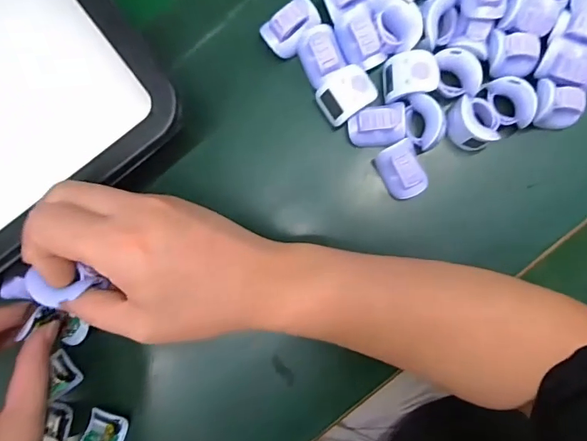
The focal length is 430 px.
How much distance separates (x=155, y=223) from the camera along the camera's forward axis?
227 millimetres

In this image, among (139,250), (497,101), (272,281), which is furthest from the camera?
(497,101)

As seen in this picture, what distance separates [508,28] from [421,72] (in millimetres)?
68

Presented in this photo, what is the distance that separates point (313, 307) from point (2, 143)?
430mm

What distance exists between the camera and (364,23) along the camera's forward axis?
1.011 feet

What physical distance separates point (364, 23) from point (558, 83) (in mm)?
144

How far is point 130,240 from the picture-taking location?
220mm

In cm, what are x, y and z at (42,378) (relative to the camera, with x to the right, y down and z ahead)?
(-16.5, 10.5, 28.9)

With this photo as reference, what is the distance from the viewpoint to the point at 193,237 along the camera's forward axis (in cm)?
23.7

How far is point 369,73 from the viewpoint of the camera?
32.4 cm

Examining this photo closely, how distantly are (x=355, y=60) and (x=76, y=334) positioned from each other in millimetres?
292

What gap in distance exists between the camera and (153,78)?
10.80 inches

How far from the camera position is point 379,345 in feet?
0.89

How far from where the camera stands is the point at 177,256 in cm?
22.9

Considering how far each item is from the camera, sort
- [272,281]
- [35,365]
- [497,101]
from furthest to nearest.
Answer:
[497,101]
[35,365]
[272,281]

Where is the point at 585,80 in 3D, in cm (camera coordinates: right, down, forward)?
(20.6, -9.8, 29.8)

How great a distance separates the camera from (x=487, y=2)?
28.2 cm

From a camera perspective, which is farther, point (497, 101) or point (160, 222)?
point (497, 101)

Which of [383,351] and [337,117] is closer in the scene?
[383,351]

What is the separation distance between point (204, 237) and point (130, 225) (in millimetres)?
38

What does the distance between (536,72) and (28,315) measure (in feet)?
1.28

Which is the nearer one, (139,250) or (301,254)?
(139,250)

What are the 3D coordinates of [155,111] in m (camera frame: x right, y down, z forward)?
(-0.085, -0.067, 0.274)
